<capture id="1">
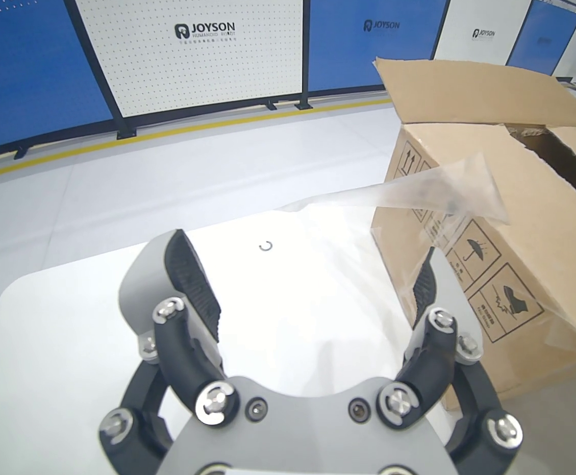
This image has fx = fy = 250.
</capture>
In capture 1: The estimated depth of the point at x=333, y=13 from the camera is 1.8m.
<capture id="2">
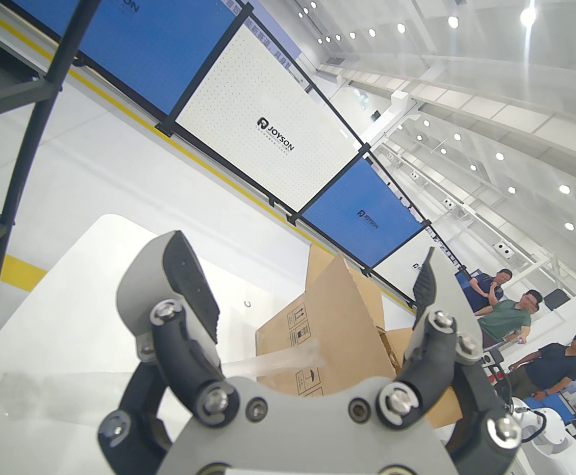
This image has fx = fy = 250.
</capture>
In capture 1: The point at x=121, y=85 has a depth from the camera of 1.7m.
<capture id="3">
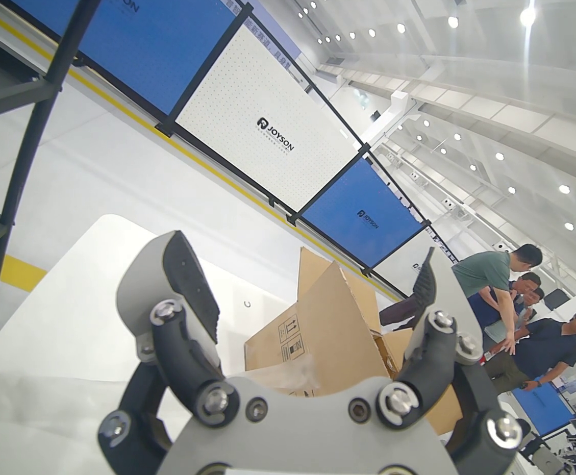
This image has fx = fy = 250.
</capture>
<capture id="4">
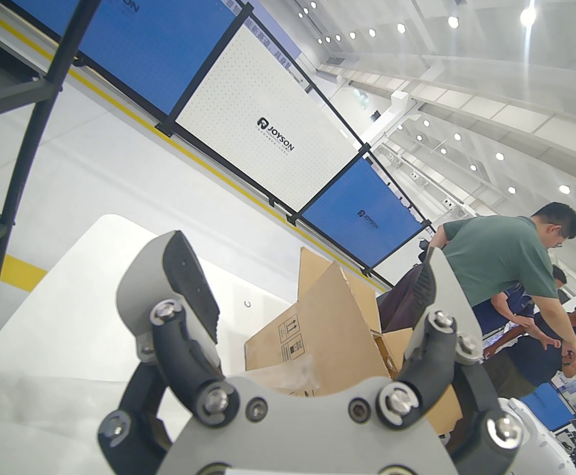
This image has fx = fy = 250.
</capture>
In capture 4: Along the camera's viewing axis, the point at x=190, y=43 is 1.8m out.
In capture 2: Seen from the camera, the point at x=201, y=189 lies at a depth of 1.9m.
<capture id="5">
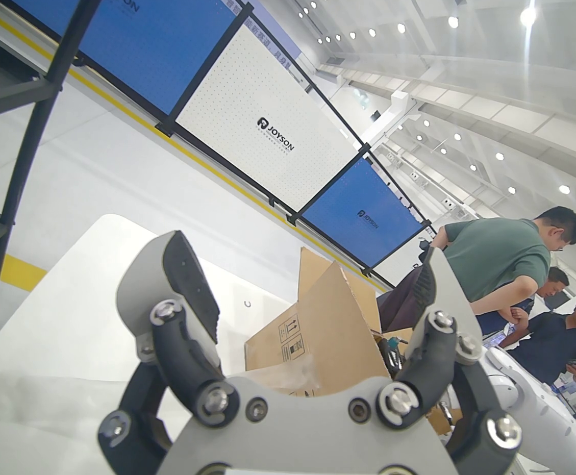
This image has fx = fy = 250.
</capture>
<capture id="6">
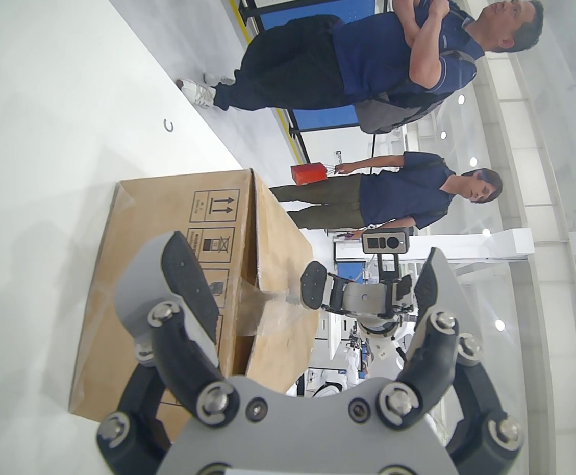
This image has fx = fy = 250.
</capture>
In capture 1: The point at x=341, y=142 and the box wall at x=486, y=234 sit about 1.8m from each other.
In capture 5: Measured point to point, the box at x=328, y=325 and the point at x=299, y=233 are 2.4m apart.
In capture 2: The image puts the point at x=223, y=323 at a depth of 0.5m.
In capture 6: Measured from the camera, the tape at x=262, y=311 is 0.2m away.
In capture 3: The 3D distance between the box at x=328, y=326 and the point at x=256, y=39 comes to 2.2m.
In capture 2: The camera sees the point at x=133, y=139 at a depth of 1.7m.
